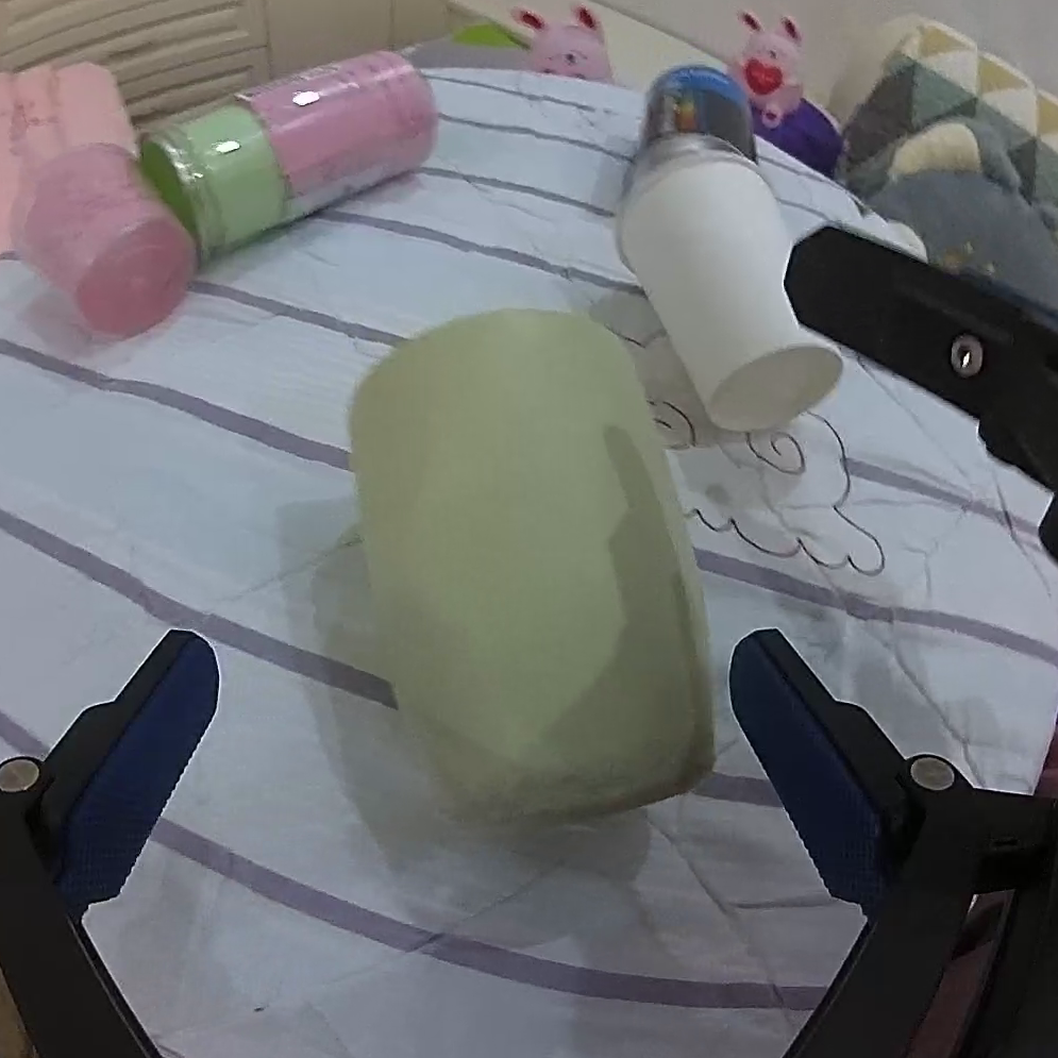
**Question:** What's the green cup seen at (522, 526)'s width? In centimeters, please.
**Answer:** about 6.7 cm

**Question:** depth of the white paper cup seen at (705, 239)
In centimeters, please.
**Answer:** about 21.0 cm

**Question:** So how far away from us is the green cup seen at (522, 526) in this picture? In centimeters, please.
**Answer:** about 12.2 cm

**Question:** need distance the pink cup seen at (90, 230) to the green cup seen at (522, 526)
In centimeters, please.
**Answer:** about 20.0 cm

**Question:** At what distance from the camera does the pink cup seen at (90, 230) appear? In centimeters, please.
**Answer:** about 20.7 cm

